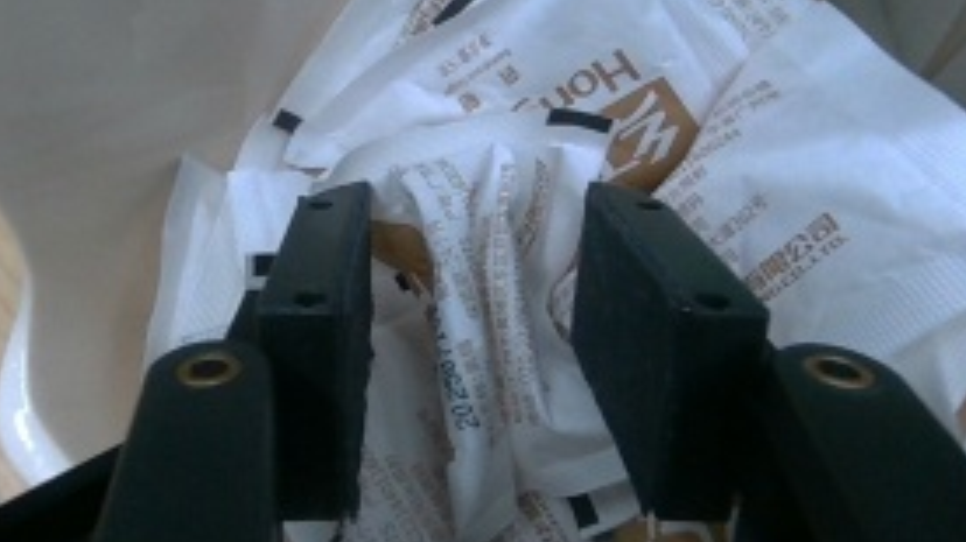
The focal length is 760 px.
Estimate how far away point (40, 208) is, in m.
0.10
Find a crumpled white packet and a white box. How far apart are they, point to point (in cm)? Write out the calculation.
Crumpled white packet: pixel (477, 323), depth: about 9.7 cm
White box: pixel (96, 22), depth: about 8.7 cm
Offset across the image: about 5.7 cm
Depth offset = 9.7 - 8.7 = 1.0 cm
Distance = sqrt(offset across the image^2 + depth offset^2) = sqrt(5.7^2 + 1.0^2) = 5.8 cm
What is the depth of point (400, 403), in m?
0.09
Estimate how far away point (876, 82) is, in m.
0.09
